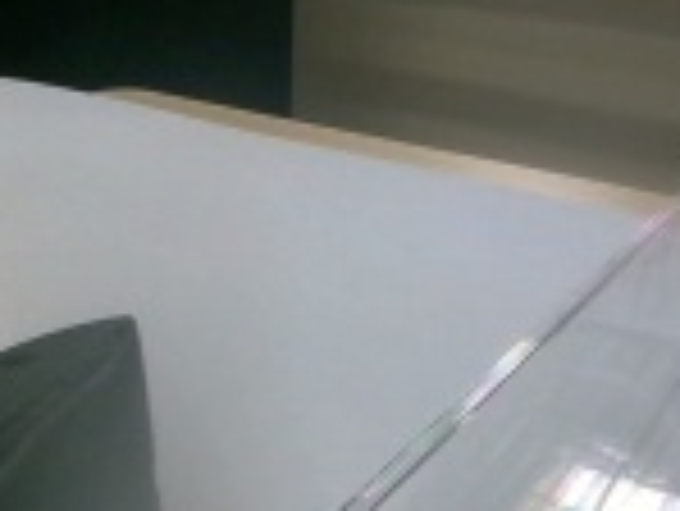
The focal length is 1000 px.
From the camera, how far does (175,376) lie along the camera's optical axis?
0.344 metres

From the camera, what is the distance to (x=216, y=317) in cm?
38.3

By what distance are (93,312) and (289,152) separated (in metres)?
0.200

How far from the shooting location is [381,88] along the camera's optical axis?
5.921 feet

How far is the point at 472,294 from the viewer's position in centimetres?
39.5

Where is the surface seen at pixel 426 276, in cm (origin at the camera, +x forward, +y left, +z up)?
(41.2, -3.7, -0.9)

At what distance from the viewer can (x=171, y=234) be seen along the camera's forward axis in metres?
0.462

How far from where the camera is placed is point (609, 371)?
250 mm

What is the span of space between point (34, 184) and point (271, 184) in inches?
4.46

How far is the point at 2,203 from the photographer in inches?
19.82

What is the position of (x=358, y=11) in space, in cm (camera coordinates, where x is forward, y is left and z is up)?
(177.8, -4.0, 42.7)

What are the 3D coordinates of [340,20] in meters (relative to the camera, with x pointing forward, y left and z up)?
(1.806, -0.009, 0.416)

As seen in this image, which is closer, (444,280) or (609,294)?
(609,294)

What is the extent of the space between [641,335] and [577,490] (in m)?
0.050

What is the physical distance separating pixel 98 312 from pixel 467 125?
1.397 m

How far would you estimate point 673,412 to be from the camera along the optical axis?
11.83 inches

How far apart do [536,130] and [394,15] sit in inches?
12.54

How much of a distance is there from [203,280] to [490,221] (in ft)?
0.450

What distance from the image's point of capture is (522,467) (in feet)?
0.672
